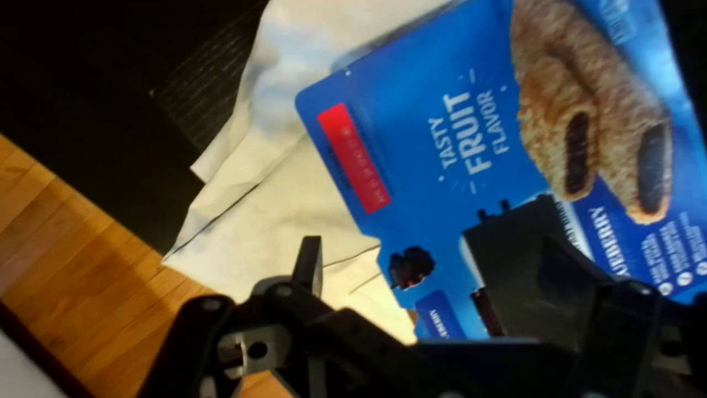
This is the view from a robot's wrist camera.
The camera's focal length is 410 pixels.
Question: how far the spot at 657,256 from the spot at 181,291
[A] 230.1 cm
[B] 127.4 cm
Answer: [B] 127.4 cm

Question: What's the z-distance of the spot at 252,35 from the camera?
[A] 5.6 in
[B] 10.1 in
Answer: [B] 10.1 in

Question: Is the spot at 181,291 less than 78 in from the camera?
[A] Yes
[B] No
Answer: [A] Yes

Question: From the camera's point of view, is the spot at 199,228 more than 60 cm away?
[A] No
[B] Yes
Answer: [A] No

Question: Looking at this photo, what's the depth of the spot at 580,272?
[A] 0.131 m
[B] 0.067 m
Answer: [A] 0.131 m

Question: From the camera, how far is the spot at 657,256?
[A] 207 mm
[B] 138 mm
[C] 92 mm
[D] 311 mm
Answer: [A] 207 mm

